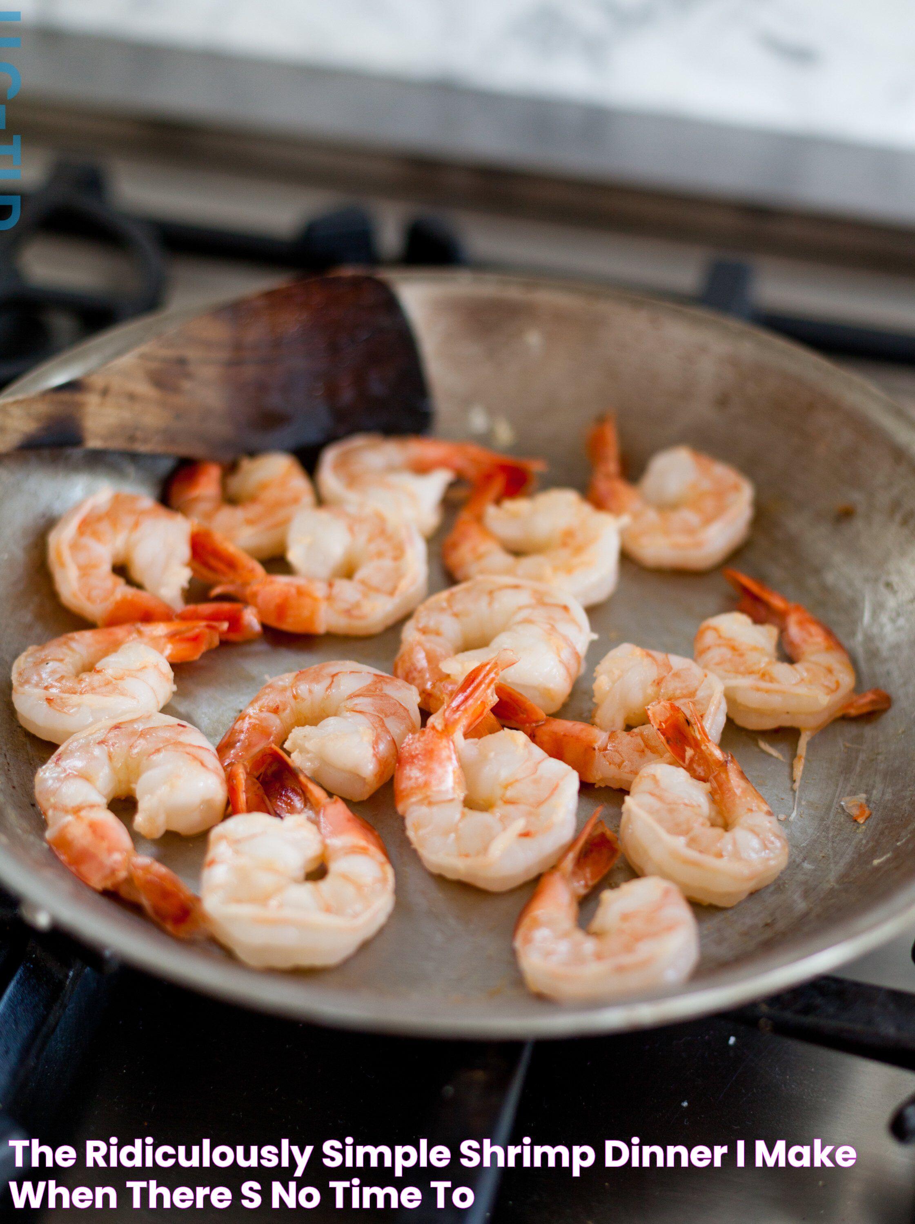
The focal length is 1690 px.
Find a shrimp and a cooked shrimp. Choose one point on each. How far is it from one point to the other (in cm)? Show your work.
Shrimp: pixel (483, 793), depth ≈ 46.1 cm
Cooked shrimp: pixel (335, 572), depth ≈ 54.2 cm
Gap in the image plane ≈ 7.8 cm
Depth gap = 54.2 - 46.1 = 8.1 cm
Distance = √(gap in the image plane² + depth gap²) = √(7.8² + 8.1²) = 11.2 cm
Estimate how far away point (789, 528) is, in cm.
57.4
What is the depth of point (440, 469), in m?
0.590
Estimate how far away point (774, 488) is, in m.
0.586
